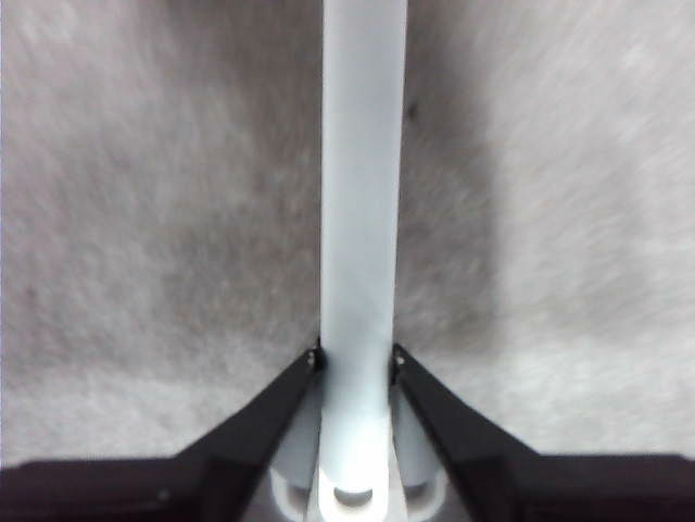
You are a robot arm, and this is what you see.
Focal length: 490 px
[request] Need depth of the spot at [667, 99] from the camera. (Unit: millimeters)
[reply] 151 mm, roughly.
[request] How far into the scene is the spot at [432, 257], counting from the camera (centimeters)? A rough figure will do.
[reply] 14 cm or so.
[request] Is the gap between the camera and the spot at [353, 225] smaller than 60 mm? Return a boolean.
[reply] False
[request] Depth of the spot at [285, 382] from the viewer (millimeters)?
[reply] I'd say 107 mm.
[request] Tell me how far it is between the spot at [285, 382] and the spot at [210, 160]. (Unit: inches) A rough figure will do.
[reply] Approximately 3 in.
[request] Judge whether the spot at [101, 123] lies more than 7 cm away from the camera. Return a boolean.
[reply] True
